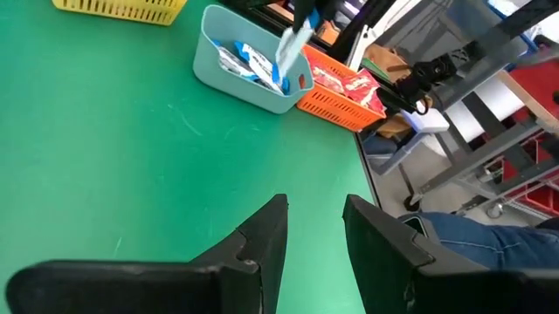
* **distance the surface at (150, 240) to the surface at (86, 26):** 0.24 m
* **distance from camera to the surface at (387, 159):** 1.25 m
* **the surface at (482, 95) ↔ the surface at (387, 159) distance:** 1.84 m
